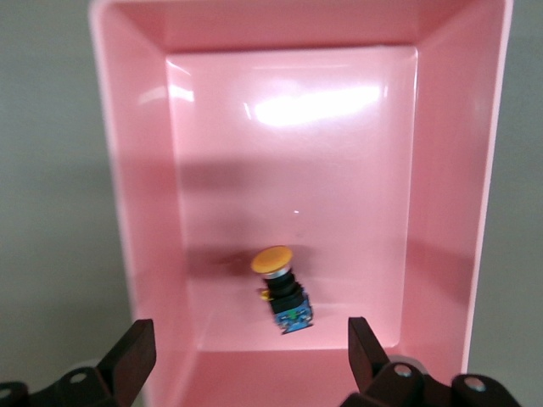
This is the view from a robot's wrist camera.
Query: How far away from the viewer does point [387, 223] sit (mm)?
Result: 314
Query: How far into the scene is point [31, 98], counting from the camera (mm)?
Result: 293
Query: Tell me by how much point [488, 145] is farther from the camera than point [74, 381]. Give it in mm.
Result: 101
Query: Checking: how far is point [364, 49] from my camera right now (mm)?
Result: 279
